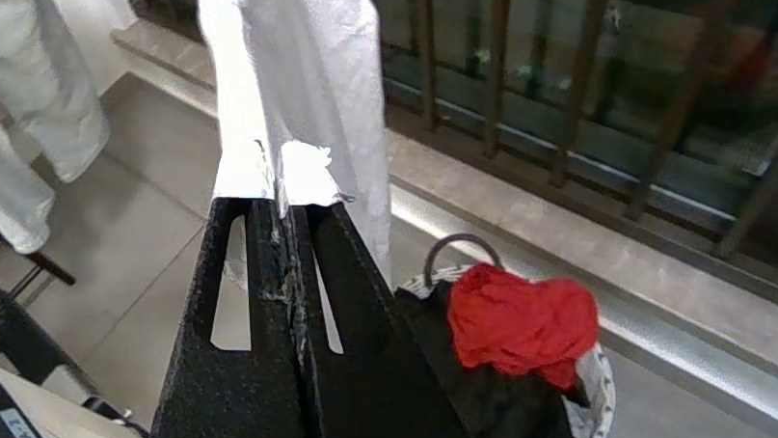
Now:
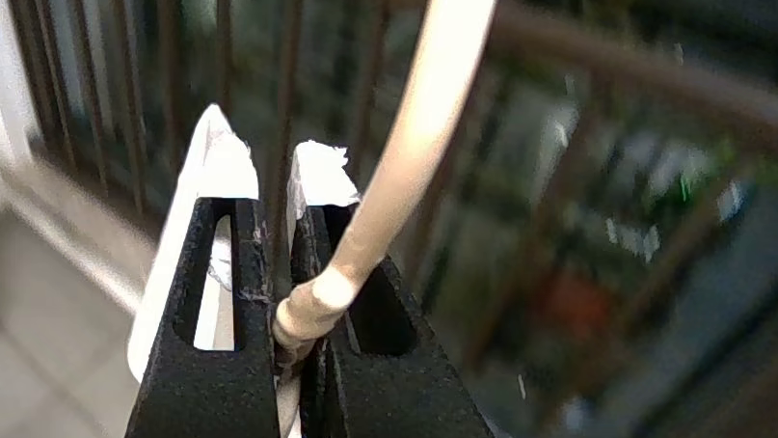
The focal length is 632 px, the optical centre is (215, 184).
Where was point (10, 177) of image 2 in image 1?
[123, 46]
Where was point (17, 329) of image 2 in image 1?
[158, 177]
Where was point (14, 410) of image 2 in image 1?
[172, 243]
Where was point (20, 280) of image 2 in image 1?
[155, 138]
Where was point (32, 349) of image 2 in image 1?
[177, 193]
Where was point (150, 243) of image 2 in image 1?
hidden
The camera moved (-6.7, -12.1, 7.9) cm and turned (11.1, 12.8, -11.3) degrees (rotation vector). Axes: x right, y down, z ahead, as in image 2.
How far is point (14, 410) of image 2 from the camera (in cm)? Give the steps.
Same point in image 1: (172, 243)
Lens distortion: small
Corrected for the turn = (172, 243) rotated by (-11.1, -12.8, 11.3) degrees = (-3, 350)
Parallax in y = 350 - 410 = -60 px
Pixels from centre = 350 - 184 = 166 px
Depth = (focal length * move down - pixels from centre * move ahead) / parallax = (632 * (-12.1) - 166 * 7.9) / (-60) = (-7647.2 - 1311.4) / (-60) = -8958.6 / (-60) = 149.3 cm
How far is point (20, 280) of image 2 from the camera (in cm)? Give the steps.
Same point in image 1: (155, 138)
Lens distortion: small
Corrected for the turn = (155, 138) rotated by (-11.1, -12.8, 11.3) degrees = (6, 235)
Parallax in y = 235 - 280 = -45 px
Pixels from centre = 235 - 184 = 51 px
Depth = (focal length * move down - pixels from centre * move ahead) / parallax = (632 * (-12.1) - 51 * 7.9) / (-45) = (-7647.2 - 402.9) / (-45) = -8050.1 / (-45) = 178.9 cm
